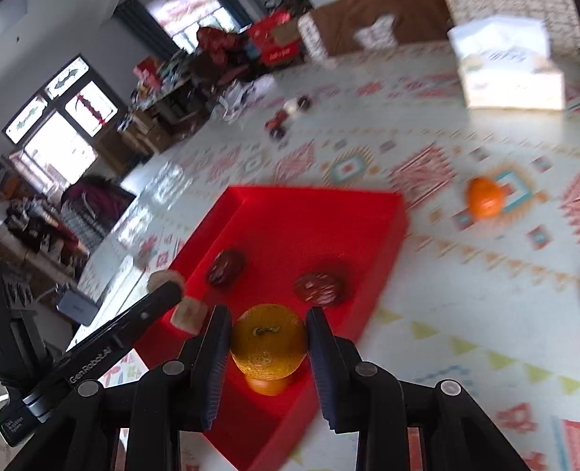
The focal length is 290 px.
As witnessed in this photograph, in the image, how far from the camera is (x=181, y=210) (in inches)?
19.15

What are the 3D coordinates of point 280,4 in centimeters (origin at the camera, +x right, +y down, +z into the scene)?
(-3.0, -224.6, 213.2)

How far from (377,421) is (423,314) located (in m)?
0.147

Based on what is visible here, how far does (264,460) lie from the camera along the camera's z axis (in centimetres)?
13.7

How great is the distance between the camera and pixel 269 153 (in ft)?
1.479

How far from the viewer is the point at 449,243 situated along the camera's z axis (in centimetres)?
20.6

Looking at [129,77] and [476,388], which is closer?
[476,388]

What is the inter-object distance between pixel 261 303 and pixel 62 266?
9.457ft

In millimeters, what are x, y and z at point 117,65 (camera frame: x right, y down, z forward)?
(-2981, -3075, 3752)

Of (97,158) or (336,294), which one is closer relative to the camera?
(336,294)

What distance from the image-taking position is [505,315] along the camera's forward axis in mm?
149

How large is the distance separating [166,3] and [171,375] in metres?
6.708

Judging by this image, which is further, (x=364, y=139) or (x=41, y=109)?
(x=41, y=109)

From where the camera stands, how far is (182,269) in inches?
13.10

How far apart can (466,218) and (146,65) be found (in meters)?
4.561

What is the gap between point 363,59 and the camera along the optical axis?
0.546 m

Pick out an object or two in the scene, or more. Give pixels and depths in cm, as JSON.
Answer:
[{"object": "orange", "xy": [269, 345], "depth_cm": 10.2}]

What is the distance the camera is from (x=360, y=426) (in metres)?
0.063
